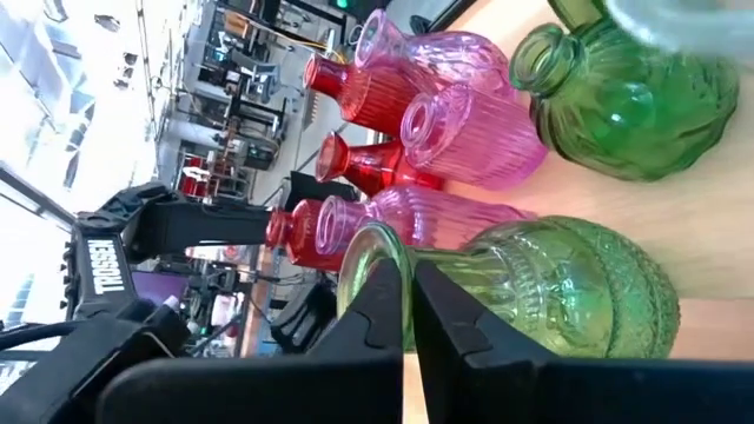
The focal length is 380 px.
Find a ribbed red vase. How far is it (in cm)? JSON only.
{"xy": [372, 94], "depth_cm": 30.5}
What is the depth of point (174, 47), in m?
4.143
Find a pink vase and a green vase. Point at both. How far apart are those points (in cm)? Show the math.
Pink vase: at (469, 139), depth ≈ 22.4 cm
Green vase: at (634, 104), depth ≈ 14.4 cm
Difference in the image plane ≈ 4.4 cm
Depth difference = 22.4 - 14.4 = 8.0 cm
Distance = sqrt(difference in the image plane^2 + depth difference^2) = sqrt(4.4^2 + 8.0^2) = 9.1 cm
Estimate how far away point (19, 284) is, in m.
2.832
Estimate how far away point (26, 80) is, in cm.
307.9
